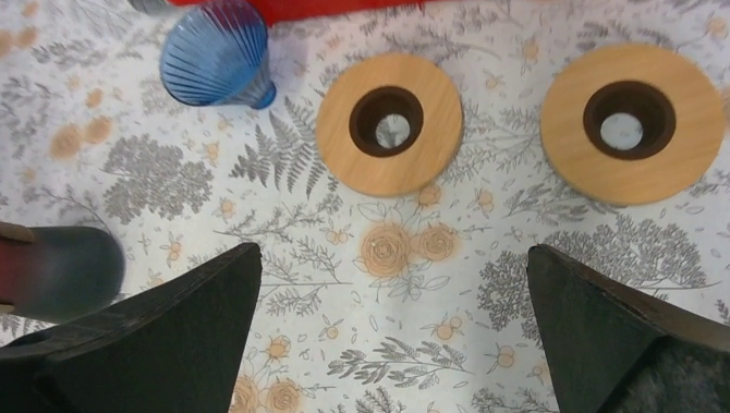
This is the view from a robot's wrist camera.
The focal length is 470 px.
Operator: Is the spot at pixel (57, 299) located more distant from the camera compared to the spot at pixel (612, 141)? Return a boolean.
Robot: True
Operator: Distance of the spot at pixel (615, 293) relative to the spot at pixel (228, 79)? Give it in m.
Robot: Straight-line distance, the spot at pixel (228, 79) to the spot at pixel (615, 293): 0.39 meters.
Operator: What depth does the camera see the spot at pixel (615, 293) at? Give it in m.
Robot: The camera is separated from the spot at pixel (615, 293) by 0.10 meters.
Operator: Is the spot at pixel (228, 79) nearer the camera than the spot at pixel (491, 214), or is it the reverse?
Robot: Between the spot at pixel (228, 79) and the spot at pixel (491, 214), the one closer to the camera is the spot at pixel (491, 214).
Operator: At what distance from the camera does the spot at pixel (396, 279) appear? Give it in m.
Robot: From the lens, the spot at pixel (396, 279) is about 0.37 meters away.
Operator: Let me know the depth of the spot at pixel (434, 83). Give it in m.
Robot: The camera sees the spot at pixel (434, 83) at a depth of 0.37 meters.
